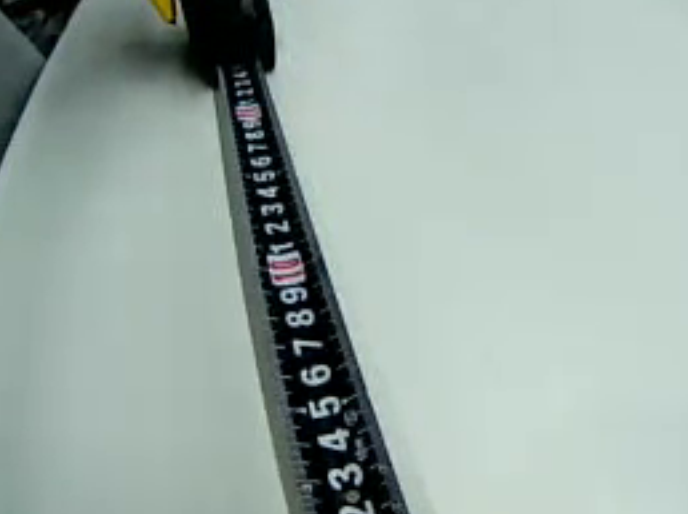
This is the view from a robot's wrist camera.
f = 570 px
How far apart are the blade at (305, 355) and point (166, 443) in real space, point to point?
Just about 1.9in.
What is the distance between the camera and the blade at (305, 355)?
About 6.2in from the camera.
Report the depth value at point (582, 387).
About 5.8in.
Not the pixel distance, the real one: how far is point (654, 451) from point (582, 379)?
Looks like 1.2in.
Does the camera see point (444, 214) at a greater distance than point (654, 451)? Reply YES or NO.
YES
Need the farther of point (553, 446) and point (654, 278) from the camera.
The more distant is point (654, 278).
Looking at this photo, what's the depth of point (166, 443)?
The camera is 5.9in from point (166, 443).
